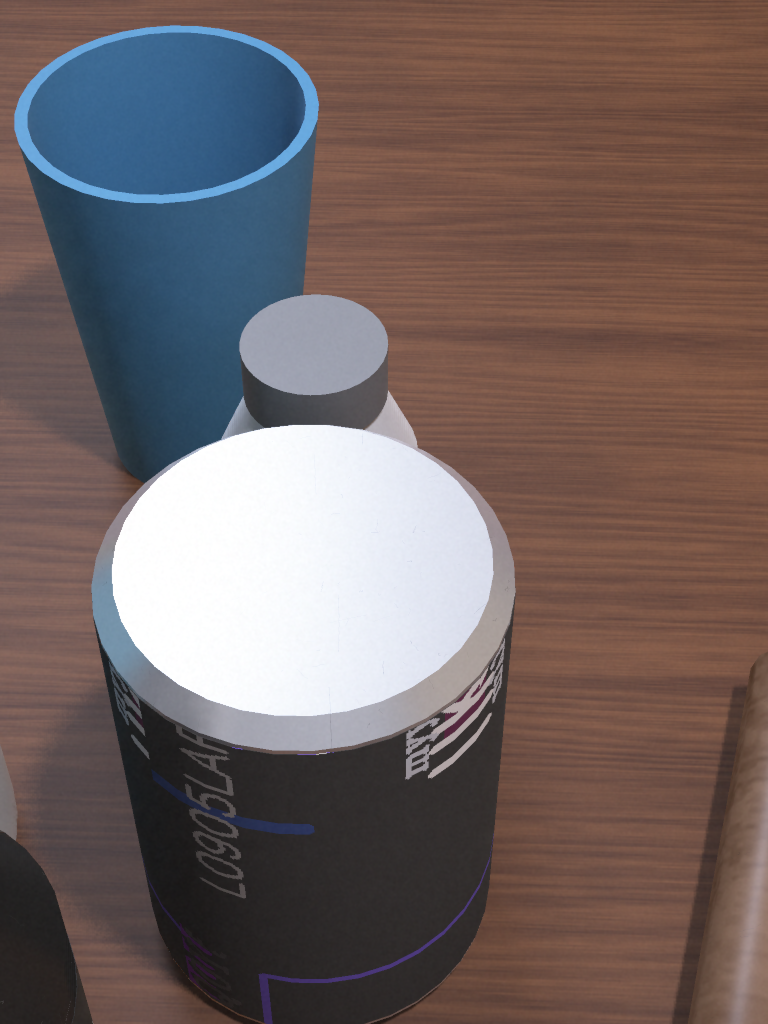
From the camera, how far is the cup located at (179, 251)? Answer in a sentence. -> From the viewpoint of this photo, the cup located at (179, 251) is 38.0 cm away.
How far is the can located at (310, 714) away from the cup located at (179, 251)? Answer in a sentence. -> The distance separating the can located at (310, 714) and the cup located at (179, 251) is roughly 14.5 cm.
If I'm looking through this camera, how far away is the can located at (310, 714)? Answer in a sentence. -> From the look of it, the can located at (310, 714) is 27.3 cm from the camera.
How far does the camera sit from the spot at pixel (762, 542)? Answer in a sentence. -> The spot at pixel (762, 542) appears at a camera distance of 44.3 cm.
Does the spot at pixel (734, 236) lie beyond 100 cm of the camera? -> no
